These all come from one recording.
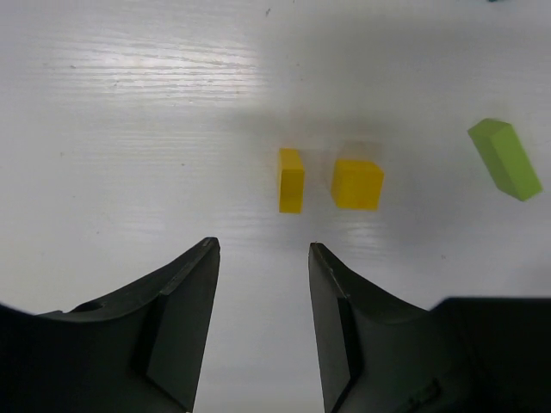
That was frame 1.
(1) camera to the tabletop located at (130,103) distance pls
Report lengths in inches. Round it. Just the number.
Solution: 8
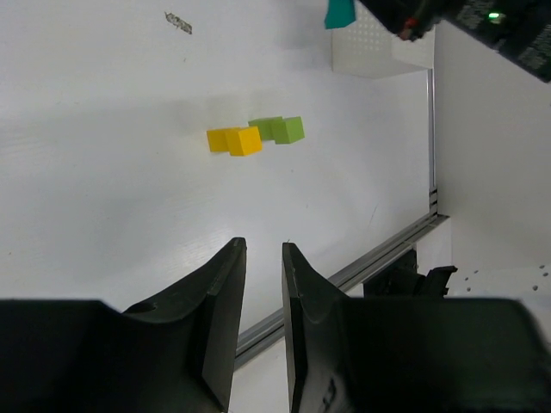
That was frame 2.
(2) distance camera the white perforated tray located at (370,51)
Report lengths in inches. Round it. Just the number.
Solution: 18
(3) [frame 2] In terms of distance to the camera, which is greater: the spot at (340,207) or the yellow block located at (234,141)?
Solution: spot at (340,207)
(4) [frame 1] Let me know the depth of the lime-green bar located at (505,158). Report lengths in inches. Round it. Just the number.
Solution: 8
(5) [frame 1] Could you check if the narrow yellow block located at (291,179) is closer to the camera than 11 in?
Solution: yes
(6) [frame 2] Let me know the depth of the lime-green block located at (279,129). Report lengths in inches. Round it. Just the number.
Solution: 15
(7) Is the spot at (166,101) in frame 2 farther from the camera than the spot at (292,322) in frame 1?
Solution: yes
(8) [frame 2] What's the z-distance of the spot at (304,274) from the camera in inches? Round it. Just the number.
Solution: 4
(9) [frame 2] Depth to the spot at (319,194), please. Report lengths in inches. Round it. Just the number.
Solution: 21
